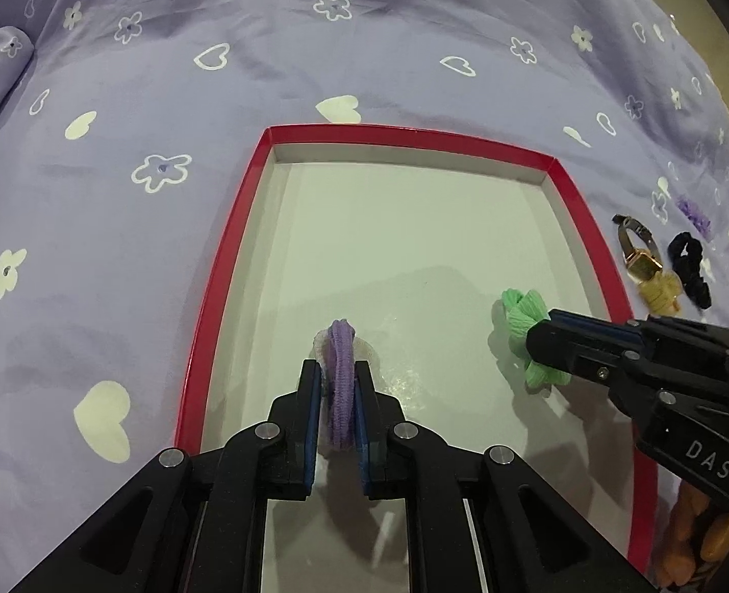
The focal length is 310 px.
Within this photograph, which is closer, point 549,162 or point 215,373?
point 215,373

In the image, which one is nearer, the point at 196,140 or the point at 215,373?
the point at 215,373

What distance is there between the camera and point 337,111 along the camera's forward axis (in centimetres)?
21.6

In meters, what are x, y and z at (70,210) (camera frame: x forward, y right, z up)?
(0.136, -0.196, 0.058)

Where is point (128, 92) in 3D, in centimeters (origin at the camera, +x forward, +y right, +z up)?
(18.3, -21.3, 19.1)

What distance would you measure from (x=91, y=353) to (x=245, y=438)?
4.14 inches

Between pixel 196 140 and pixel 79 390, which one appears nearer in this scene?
pixel 79 390

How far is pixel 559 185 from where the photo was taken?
0.187 meters

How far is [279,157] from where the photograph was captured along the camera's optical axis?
18.8 cm

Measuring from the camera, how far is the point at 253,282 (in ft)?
0.483

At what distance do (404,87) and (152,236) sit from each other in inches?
9.05

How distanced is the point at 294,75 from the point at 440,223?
18.2 centimetres

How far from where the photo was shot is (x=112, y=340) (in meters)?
0.114

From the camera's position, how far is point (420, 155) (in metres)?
0.194

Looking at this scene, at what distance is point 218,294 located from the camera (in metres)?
0.124

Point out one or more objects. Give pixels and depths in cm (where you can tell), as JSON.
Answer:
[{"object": "purple hair tie", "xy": [341, 348]}, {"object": "green hair tie", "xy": [522, 312]}, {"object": "red-rimmed tray", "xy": [226, 271], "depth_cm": 13.1}, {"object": "black scrunchie", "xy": [690, 271]}]

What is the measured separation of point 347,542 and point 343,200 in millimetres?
174

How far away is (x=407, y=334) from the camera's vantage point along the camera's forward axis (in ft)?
0.472
